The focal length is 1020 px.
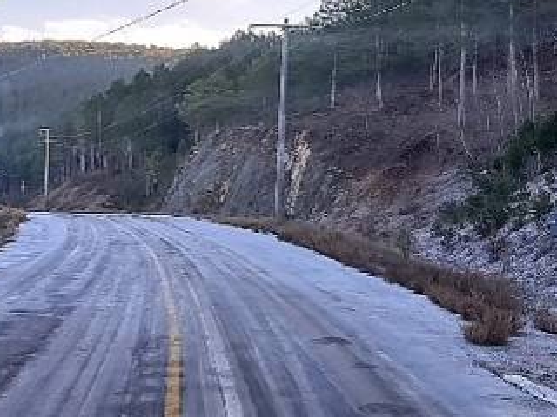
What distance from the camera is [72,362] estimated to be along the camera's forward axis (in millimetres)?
9808

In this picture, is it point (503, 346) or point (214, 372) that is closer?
point (214, 372)

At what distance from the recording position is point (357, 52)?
200 ft

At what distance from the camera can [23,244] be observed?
29.7 m

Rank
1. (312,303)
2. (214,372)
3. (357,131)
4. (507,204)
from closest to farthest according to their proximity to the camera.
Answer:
(214,372) < (312,303) < (507,204) < (357,131)

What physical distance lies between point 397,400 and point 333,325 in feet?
14.9

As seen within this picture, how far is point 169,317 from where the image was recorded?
530 inches

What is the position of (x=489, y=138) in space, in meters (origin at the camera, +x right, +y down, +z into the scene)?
(8.48, -2.85, 42.20)

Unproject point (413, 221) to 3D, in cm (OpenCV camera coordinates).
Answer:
(501, 48, 3891)

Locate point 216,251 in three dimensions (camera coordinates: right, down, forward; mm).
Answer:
(-1661, 1147, 27401)

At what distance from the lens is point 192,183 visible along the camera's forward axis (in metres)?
76.3

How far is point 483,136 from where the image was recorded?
42879 mm

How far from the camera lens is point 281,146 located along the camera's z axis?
41914mm

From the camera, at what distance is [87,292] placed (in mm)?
16433

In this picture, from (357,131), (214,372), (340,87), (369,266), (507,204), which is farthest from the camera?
(340,87)

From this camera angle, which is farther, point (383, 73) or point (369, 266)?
point (383, 73)

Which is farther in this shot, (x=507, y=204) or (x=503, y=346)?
(x=507, y=204)

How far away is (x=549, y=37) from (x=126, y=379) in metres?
44.9

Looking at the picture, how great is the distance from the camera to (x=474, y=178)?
36658mm

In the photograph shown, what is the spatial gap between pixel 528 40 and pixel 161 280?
33.7 meters

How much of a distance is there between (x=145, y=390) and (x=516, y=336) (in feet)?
20.3

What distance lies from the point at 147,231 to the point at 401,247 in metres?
10.3

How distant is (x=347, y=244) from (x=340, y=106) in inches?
1364
